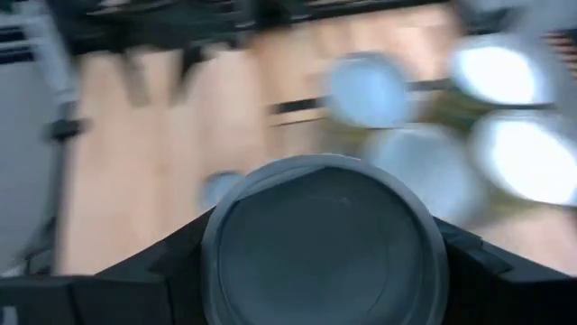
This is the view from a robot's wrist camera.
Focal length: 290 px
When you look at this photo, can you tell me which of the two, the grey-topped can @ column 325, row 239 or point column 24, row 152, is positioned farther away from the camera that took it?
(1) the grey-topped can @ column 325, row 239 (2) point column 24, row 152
(2)
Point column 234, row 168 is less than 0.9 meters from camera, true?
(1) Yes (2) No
(1)
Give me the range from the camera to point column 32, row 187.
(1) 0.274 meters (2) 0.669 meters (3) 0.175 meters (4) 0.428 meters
(4)
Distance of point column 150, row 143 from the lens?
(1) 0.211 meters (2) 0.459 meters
(2)
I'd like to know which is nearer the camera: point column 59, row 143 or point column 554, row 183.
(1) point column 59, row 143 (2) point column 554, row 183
(2)
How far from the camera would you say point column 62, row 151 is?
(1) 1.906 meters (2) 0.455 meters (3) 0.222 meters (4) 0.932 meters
(2)
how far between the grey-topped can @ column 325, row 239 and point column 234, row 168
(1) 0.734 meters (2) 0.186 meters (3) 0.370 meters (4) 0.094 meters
(3)
